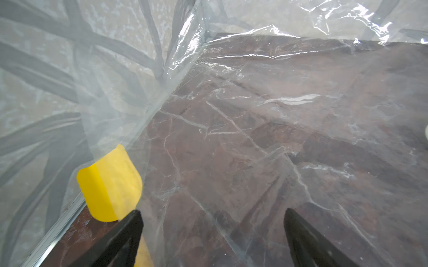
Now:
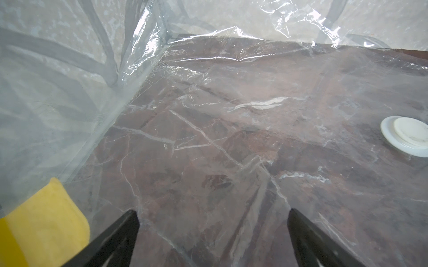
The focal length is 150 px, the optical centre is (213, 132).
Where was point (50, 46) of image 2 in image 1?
[120, 45]
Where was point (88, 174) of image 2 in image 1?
[141, 146]
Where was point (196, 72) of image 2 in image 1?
[230, 68]
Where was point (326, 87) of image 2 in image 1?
[365, 86]
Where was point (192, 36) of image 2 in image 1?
[229, 35]
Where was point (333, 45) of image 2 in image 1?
[380, 42]
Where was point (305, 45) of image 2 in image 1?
[346, 42]
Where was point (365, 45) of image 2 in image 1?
[422, 41]
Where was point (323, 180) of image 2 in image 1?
[347, 175]
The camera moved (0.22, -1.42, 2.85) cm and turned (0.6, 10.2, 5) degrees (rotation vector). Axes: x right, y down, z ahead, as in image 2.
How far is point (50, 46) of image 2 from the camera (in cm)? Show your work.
Same point in image 1: (120, 45)
Lens distortion: small, but non-square pixels can throw off triangulation
Depth by eye ≈ 20.7 cm
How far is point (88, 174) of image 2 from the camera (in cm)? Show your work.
Same point in image 1: (141, 146)
Lens distortion: small
Corrected for the turn = (141, 146) rotated by (-0.6, -10.2, -5) degrees = (106, 157)
Parallax in x = 106 - 88 = 18 px
Pixels from centre = 106 - 213 = -107 px
Depth = (focal length * move right - pixels from centre * move ahead) / parallax = (150 * 0.22 - (-107) * 2.85) / 18 = (33 - (-304.95)) / 18 = 337.95 / 18 = 18.8 cm
